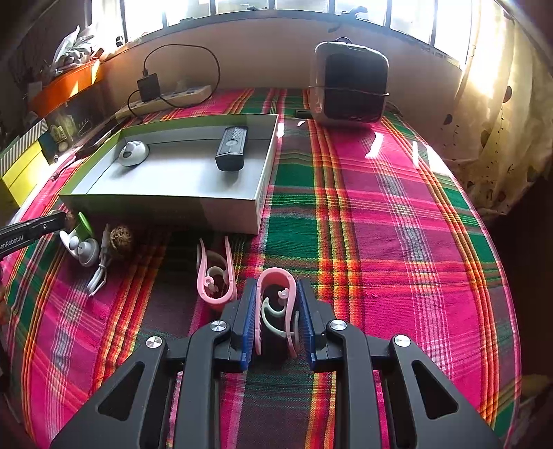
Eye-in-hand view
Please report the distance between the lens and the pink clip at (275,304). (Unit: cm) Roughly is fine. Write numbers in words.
Twelve centimetres.
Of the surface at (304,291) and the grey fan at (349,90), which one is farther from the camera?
The grey fan at (349,90).
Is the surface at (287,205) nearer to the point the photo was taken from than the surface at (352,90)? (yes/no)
Yes.
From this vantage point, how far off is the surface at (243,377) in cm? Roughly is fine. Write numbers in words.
Ten centimetres.
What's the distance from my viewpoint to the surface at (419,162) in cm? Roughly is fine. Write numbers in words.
Twenty-four centimetres.
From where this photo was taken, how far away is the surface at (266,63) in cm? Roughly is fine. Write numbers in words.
Thirty-nine centimetres.
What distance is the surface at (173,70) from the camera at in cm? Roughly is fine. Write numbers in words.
Thirty-nine centimetres.
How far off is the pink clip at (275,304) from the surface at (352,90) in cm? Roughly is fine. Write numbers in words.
Twenty-eight centimetres.
